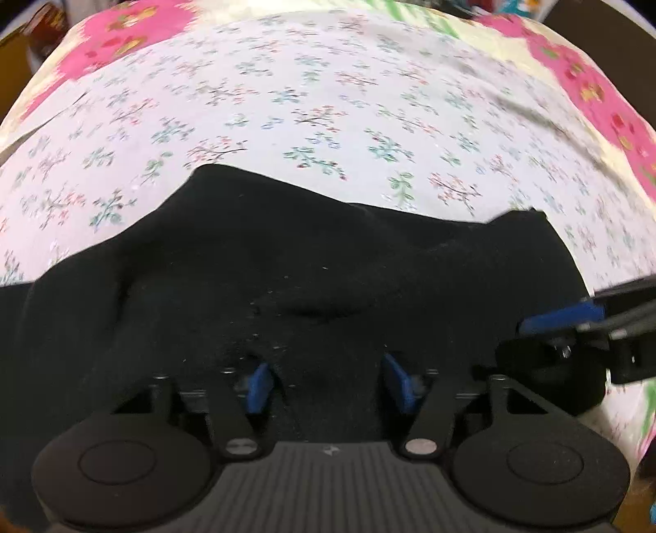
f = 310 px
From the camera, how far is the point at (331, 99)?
Maybe 11.2 in.
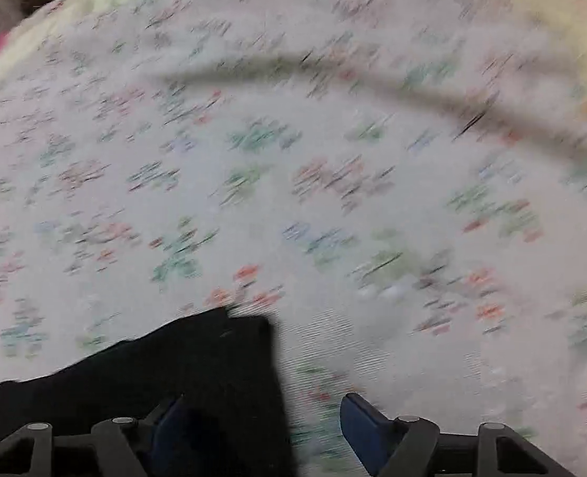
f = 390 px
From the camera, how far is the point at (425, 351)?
Maybe 5.8 in.
